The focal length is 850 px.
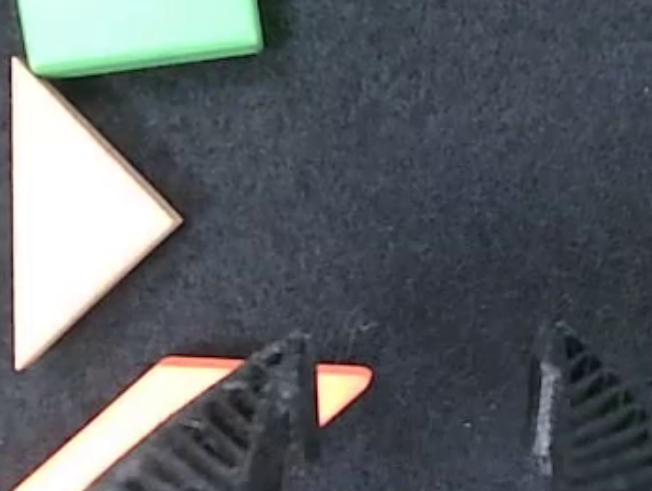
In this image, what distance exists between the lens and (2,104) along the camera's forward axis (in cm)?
14.4

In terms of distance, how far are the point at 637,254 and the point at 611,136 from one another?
21 mm

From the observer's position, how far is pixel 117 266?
13.9cm

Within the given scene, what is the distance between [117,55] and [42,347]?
0.158ft

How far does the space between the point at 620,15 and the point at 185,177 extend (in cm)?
7.9

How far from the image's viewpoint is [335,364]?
0.148 metres

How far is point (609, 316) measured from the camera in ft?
0.485

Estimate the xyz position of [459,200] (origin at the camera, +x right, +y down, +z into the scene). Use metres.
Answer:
(0.023, -0.008, 0.146)

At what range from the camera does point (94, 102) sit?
0.144 meters

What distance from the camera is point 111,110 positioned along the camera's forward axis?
14.4cm

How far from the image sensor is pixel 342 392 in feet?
0.463

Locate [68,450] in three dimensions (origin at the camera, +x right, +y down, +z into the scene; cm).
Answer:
(-4.2, 3.3, 14.3)

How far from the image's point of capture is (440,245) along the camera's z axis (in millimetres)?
146

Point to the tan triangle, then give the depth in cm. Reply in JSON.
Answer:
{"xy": [77, 219], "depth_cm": 13.8}

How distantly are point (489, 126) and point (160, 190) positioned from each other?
2.23 inches
